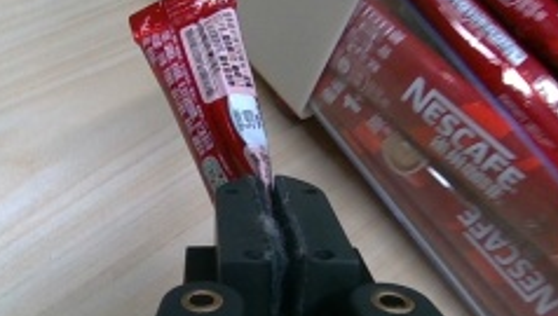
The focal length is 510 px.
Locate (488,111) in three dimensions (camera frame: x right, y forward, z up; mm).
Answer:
(55, 144, 12)

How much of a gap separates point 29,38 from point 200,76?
0.398 ft

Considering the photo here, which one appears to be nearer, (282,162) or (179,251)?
(179,251)

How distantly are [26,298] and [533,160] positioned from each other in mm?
148

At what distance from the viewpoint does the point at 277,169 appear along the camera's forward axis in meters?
0.196

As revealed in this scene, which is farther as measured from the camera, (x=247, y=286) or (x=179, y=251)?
(x=179, y=251)

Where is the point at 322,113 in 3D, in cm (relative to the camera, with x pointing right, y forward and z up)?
(1.4, 18.3, 1.5)

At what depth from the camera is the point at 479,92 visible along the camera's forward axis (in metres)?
0.146

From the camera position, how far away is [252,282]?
0.077m

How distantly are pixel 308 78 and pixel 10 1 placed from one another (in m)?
0.131

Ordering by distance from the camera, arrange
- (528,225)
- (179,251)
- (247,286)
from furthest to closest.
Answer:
(179,251), (528,225), (247,286)

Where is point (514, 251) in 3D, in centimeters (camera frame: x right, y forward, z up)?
(6.9, 15.8, -2.8)

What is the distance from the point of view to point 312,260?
0.078 meters

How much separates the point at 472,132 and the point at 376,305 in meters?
0.086

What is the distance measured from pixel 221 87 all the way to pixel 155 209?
7.5 centimetres

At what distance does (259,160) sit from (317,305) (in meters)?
0.043

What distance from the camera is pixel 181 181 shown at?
18.2cm

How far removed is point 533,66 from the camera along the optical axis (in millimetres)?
158

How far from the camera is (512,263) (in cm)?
15.8

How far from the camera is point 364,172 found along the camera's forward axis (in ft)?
0.595

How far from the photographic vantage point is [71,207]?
165mm

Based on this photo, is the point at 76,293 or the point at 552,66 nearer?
the point at 76,293

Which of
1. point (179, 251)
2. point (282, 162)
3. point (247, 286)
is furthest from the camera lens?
point (282, 162)
